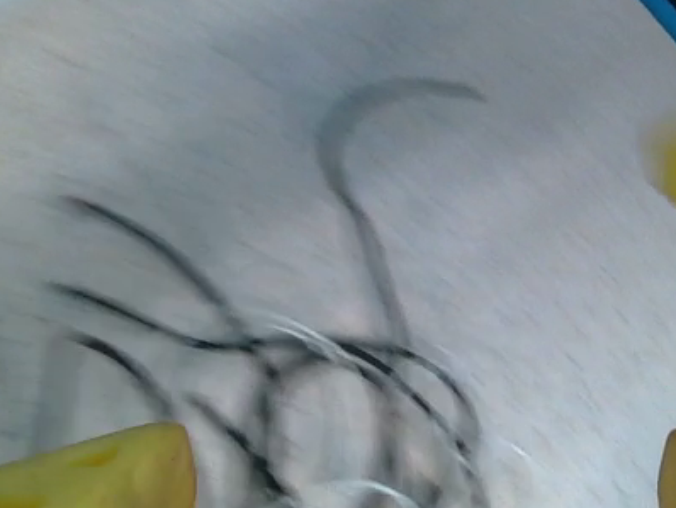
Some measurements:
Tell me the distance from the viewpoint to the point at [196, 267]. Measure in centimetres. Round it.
26

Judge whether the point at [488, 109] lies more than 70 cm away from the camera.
No.

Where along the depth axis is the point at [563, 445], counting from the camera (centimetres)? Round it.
30

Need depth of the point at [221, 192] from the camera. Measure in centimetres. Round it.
28

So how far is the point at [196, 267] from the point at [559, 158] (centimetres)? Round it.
23

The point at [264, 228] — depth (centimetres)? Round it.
28

